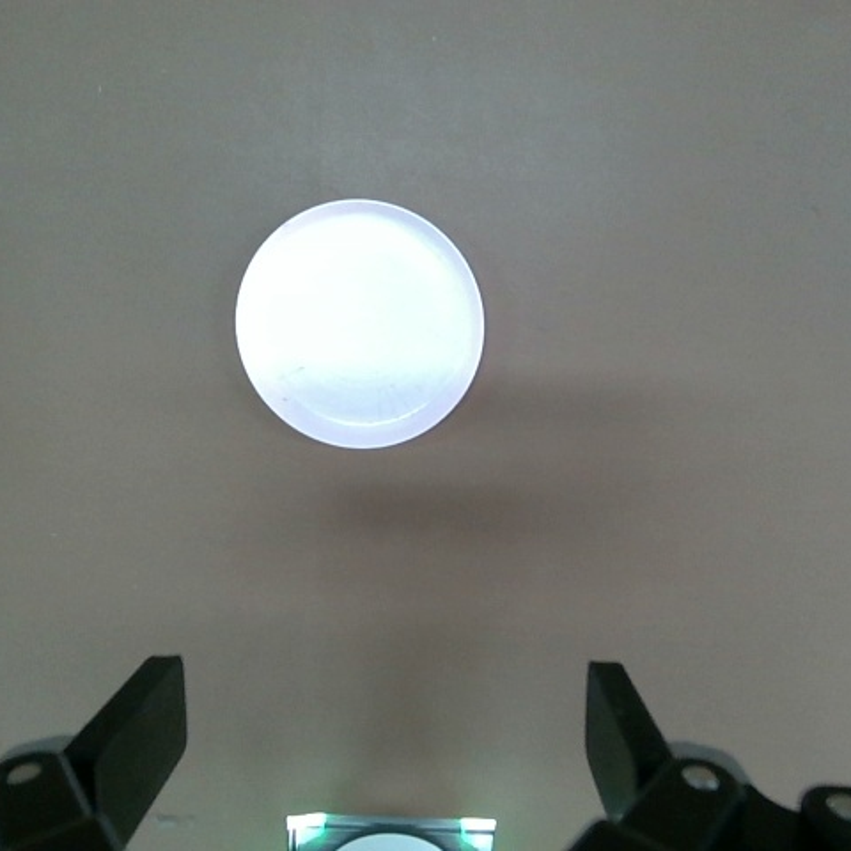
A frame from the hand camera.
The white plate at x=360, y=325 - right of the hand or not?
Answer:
no
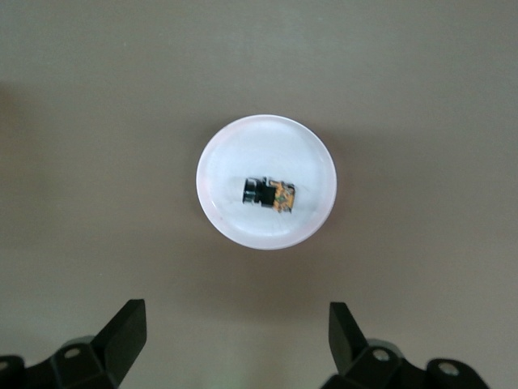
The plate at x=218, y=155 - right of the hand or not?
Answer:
no
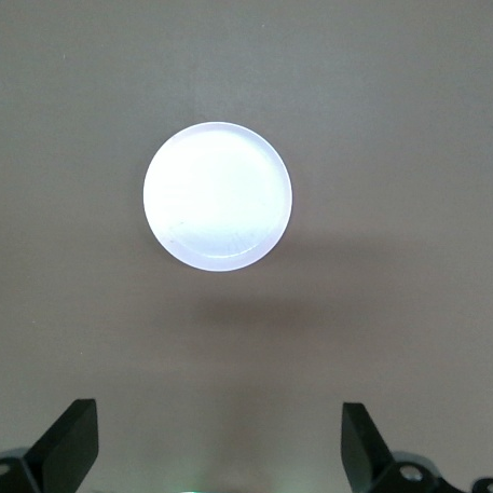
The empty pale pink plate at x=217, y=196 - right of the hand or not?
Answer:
no
